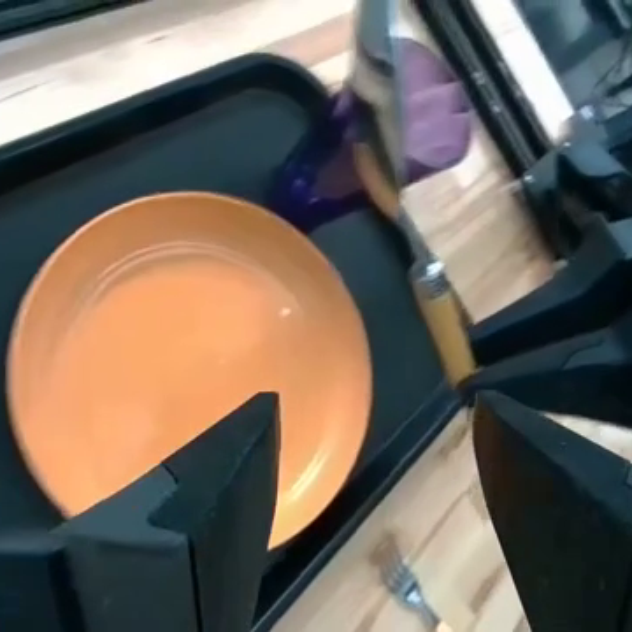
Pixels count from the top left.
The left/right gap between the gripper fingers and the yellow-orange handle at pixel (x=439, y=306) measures 2.7 cm to the right.
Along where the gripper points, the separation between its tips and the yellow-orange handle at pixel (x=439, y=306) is 9.0 cm.
